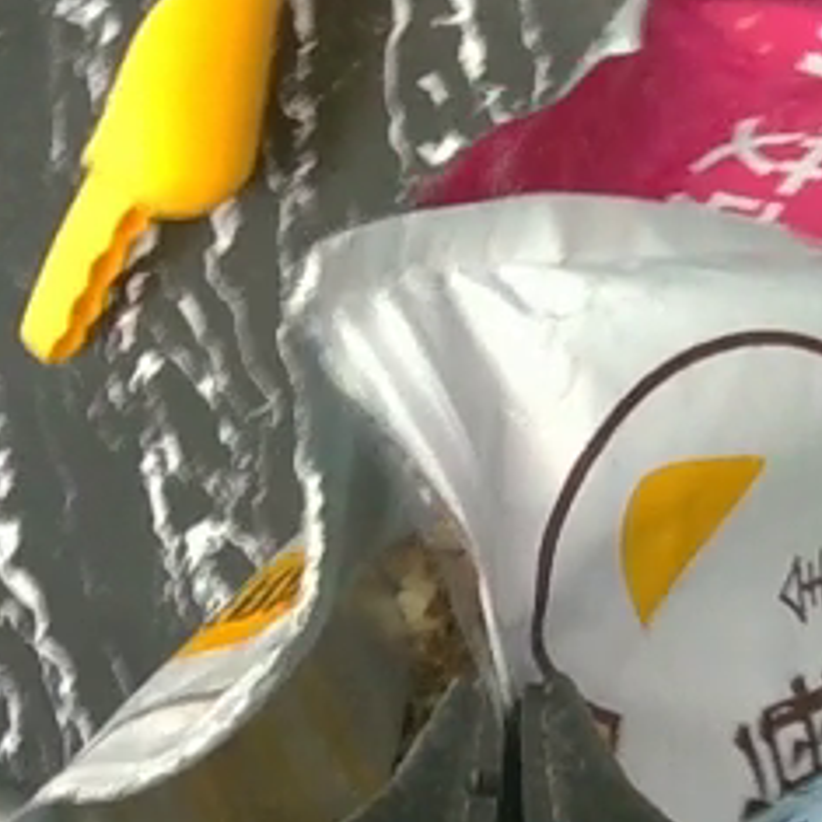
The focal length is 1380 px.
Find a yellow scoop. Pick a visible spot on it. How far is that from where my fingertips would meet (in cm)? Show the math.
Where the fingertips would meet: at (516, 707), depth ≈ 14.9 cm
Yellow scoop: at (173, 141), depth ≈ 46.3 cm
Ahead = object depth - fingertip depth = 46.3 - 14.9 = 31.4 cm
Right of the fingertips ≈ -11.9 cm
Down from the fingertips ≈ -14.9 cm
Distance = sqrt(ahead^2 + right^2 + down^2) = sqrt(31.4^2 + (-11.9)^2 + (-14.9)^2) = 36.7 cm
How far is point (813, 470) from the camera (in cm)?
17.9
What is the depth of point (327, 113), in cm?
49.4
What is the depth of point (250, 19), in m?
0.445
